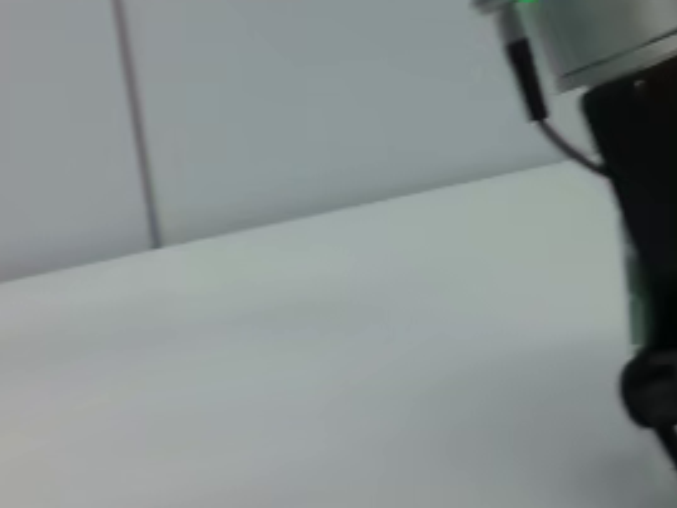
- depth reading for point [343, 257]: 85cm.
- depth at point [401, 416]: 61cm.
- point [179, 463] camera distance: 59cm.
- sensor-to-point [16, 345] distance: 78cm.
